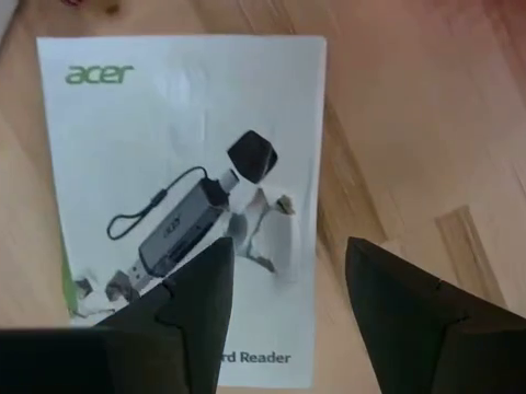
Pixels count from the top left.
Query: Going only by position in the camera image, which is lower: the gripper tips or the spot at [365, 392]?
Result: the spot at [365, 392]
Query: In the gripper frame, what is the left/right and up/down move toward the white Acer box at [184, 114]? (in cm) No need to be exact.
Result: left 4cm, then up 4cm
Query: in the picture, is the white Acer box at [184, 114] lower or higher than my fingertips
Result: higher
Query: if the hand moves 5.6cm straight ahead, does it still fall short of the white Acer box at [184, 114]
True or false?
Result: false
